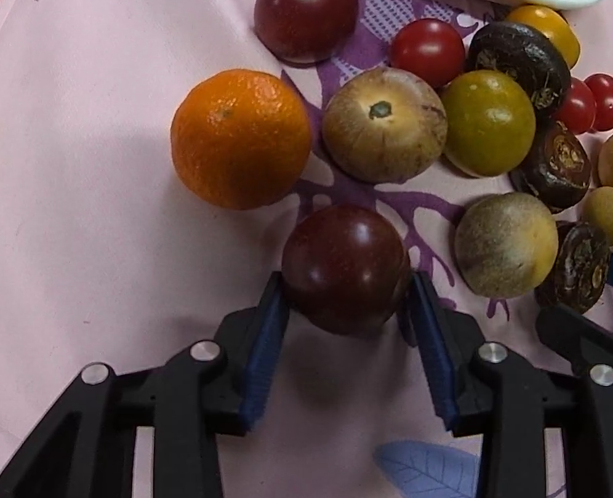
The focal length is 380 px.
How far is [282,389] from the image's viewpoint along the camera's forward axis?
127 millimetres

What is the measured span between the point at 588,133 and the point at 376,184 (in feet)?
0.429

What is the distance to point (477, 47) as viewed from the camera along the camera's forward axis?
124 mm

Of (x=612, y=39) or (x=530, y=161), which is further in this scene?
(x=612, y=39)

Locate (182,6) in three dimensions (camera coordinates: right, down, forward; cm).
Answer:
(-5.6, -9.9, 13.0)

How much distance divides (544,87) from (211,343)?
0.142 m

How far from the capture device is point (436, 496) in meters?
0.128

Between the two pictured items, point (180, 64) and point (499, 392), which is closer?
point (499, 392)

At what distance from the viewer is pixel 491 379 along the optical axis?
72mm

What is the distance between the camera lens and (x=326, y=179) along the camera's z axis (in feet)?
0.425

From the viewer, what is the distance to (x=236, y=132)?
10.2 cm

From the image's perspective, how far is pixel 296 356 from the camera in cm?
12.9

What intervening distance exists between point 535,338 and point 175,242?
148 millimetres

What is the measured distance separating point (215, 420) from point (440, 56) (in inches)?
5.49

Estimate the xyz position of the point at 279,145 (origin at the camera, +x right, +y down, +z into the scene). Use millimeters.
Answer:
(-8, -30, 106)

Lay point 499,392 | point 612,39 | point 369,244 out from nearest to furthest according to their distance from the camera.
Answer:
point 499,392 → point 369,244 → point 612,39

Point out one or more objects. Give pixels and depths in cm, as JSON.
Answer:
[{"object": "dark red plum", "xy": [346, 268], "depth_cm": 9.8}, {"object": "orange", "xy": [242, 138], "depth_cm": 10.2}]

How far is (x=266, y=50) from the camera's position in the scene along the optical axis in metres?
0.130
